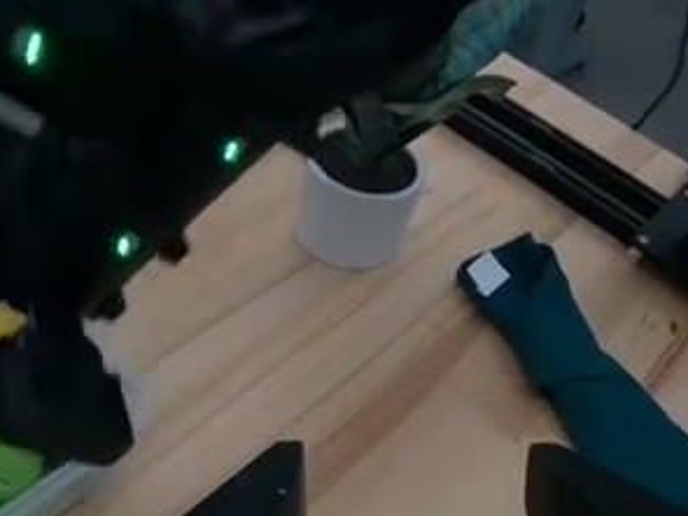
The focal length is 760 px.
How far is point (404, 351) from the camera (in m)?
0.570
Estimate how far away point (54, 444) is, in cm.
27.8
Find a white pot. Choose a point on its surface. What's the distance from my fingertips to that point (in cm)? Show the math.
Where the fingertips would meet: pixel (420, 485), depth ≈ 11.0 cm
White pot: pixel (353, 225), depth ≈ 57.7 cm
Ahead = object depth − fingertip depth = 57.7 − 11.0 = 46.7 cm
Right of the fingertips ≈ -0.8 cm
Down from the fingertips ≈ -11.6 cm
Total distance = √(ahead² + right² + down²) = √(46.7² + (-0.8)² + (-11.6)²) = 48.1 cm
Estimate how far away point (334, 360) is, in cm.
55.1
